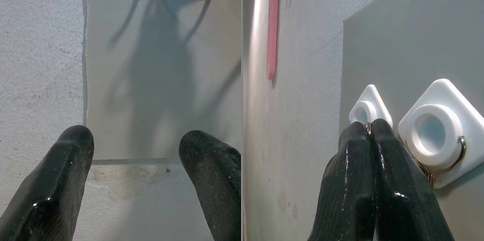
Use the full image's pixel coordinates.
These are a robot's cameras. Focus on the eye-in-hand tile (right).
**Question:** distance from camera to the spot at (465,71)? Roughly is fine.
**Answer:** 0.09 meters.

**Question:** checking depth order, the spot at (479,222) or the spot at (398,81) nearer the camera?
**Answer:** The spot at (479,222).

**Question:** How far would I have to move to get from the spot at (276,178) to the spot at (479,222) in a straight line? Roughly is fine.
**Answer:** 0.48 meters.

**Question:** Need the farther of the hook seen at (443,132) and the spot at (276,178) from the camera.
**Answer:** The spot at (276,178).

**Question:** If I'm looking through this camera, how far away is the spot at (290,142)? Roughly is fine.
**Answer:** 0.36 meters.

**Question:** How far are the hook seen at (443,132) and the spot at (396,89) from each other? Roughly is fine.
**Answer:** 0.04 meters.

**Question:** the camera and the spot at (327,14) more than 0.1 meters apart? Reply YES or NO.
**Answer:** YES.

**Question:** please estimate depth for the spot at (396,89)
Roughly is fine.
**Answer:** 0.12 meters.

